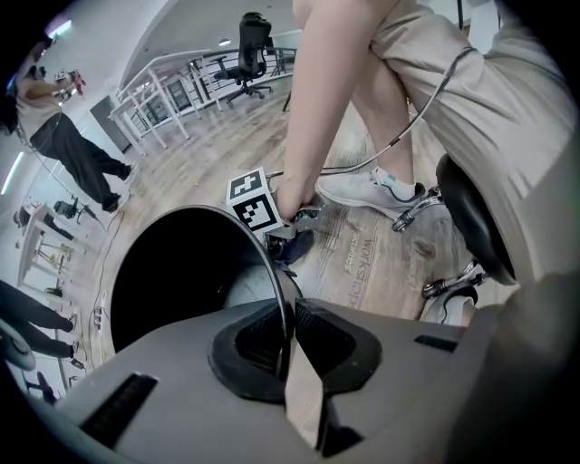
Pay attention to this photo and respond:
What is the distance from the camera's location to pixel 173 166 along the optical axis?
72.5 cm

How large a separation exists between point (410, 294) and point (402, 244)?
13.8cm

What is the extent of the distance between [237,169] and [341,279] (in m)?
0.58

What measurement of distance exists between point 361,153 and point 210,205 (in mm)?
660

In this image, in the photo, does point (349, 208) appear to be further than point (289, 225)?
Yes

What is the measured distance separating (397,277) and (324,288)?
0.19 metres

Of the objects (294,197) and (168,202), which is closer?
(294,197)

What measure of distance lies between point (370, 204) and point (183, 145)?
4.729 ft

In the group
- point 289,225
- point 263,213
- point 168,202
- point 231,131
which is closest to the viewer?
point 263,213

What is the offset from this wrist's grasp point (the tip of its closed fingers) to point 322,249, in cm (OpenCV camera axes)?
(7.0, -0.4, 24.0)

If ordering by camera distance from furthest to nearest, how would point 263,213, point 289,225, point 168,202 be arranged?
point 168,202
point 289,225
point 263,213

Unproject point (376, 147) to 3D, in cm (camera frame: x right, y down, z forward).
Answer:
(20.7, -20.5, 27.4)

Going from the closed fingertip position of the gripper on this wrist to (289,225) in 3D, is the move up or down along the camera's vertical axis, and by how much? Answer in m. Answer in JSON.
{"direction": "up", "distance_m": 0.062}

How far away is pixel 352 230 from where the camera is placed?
362 millimetres

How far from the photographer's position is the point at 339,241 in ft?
1.16

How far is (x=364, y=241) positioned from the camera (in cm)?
34.3

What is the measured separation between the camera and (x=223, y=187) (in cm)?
51.1

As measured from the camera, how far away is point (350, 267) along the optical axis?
318 millimetres

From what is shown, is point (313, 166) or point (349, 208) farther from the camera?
point (349, 208)

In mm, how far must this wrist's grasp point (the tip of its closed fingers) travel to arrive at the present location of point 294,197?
158

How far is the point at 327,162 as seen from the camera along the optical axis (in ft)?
1.66

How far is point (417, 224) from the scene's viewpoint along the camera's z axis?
0.34 m

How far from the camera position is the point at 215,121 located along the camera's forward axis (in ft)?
3.39

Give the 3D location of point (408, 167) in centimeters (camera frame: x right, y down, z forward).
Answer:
(28.1, -15.4, 25.5)

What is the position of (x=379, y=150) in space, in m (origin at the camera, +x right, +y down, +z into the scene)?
(0.213, -0.195, 0.274)

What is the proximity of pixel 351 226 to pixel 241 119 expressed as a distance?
121.1 centimetres

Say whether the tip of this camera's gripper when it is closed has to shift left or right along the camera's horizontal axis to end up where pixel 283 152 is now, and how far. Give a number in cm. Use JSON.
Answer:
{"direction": "left", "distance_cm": 4.8}
